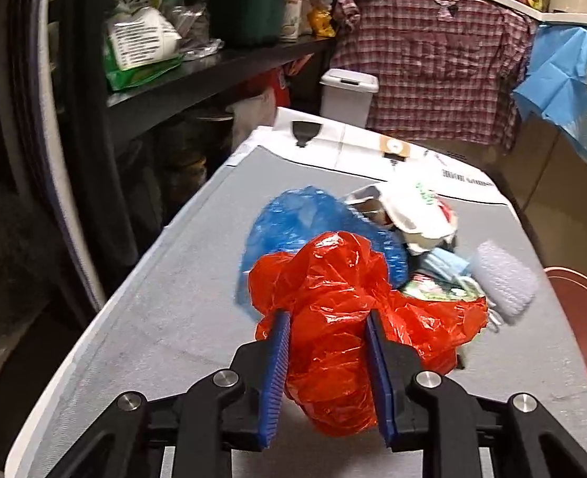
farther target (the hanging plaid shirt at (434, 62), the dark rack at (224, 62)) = hanging plaid shirt
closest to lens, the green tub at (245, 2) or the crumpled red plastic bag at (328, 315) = crumpled red plastic bag
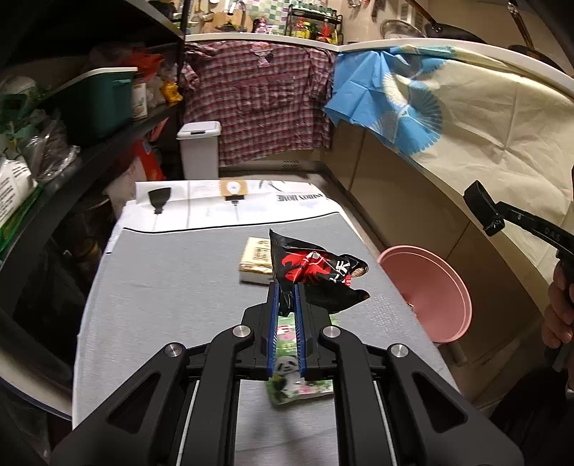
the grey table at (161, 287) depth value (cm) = 26.9
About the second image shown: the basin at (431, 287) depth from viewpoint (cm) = 46.6
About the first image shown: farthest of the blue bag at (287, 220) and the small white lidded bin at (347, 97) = small white lidded bin
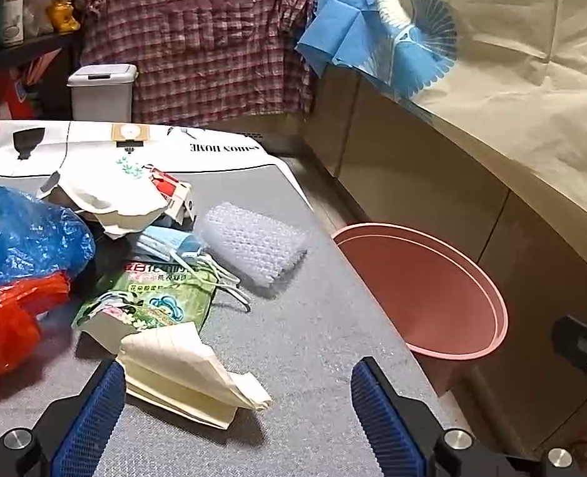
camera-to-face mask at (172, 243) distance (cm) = 30.0
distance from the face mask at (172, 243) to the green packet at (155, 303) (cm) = 5.7
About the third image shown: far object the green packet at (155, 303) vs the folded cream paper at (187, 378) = green packet
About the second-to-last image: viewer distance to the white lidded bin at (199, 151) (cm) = 88.5
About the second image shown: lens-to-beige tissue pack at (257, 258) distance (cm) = 30.5
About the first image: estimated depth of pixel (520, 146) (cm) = 99.3
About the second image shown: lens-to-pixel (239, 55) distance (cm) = 80.1
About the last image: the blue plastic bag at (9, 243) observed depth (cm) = 20.9
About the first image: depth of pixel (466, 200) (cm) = 46.9
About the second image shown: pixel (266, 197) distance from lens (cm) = 46.6
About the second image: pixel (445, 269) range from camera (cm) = 43.1
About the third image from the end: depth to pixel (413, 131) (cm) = 122.4
